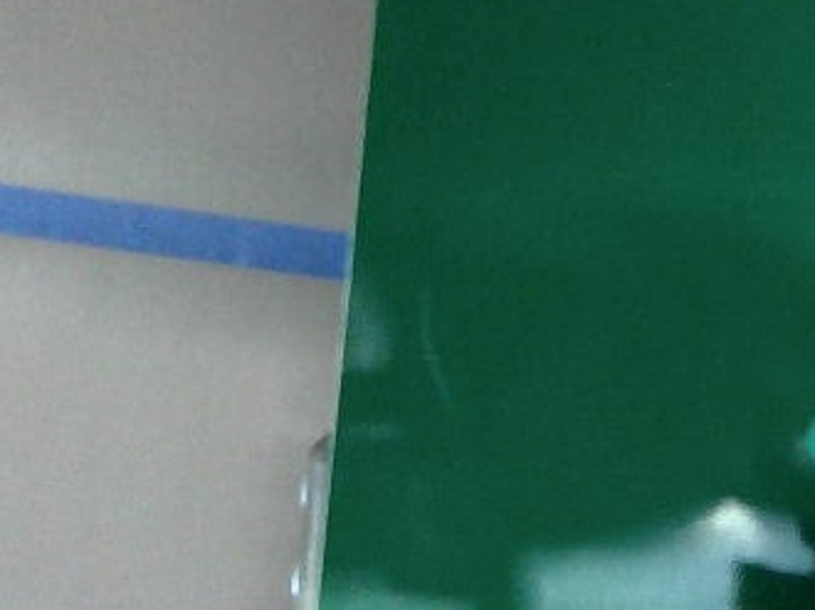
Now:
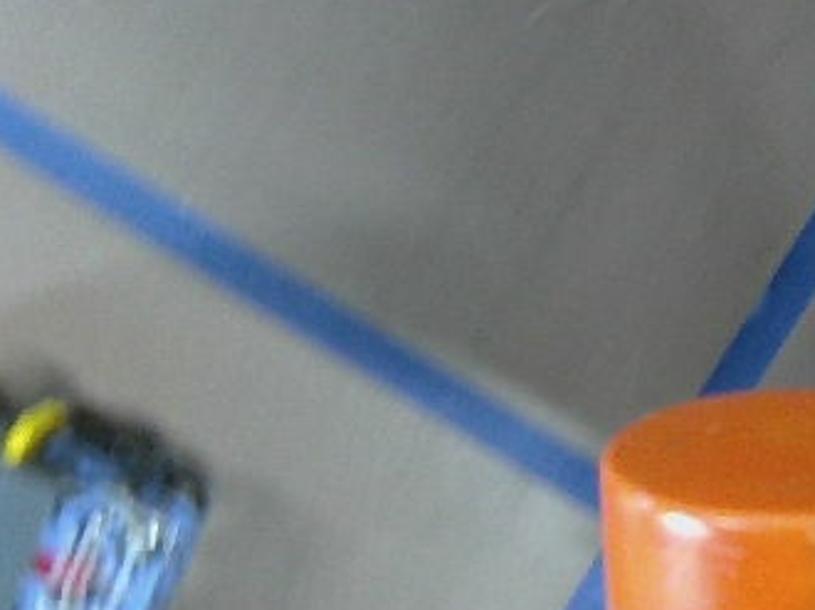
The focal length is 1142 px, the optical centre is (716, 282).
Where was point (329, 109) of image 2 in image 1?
out of view
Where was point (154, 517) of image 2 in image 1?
out of view
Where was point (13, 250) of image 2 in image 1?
out of view
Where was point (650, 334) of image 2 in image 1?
out of view
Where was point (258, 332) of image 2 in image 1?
out of view
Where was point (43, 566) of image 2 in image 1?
out of view
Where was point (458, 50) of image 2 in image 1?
out of view
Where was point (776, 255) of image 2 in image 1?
out of view
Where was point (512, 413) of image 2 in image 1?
out of view
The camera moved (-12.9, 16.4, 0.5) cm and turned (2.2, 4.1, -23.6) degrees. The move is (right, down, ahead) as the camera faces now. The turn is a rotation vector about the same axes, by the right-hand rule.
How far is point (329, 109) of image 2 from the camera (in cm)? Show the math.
Match in image 1: out of view, so can't triangulate
Depth by eye ≈ 23.7 cm
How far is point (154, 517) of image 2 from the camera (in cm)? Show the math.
Match in image 1: out of view, so can't triangulate
Depth by eye ≈ 22.3 cm
